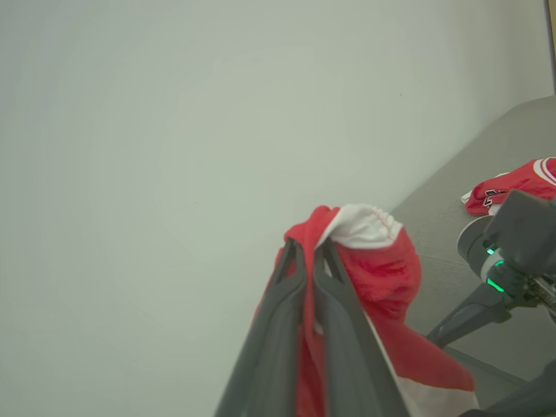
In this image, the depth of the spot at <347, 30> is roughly 641 mm.
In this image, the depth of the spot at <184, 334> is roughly 552 mm.
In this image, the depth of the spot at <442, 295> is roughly 501 mm.
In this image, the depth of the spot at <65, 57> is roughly 421 mm.
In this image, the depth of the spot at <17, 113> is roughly 406 mm.
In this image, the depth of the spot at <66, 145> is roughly 439 mm.
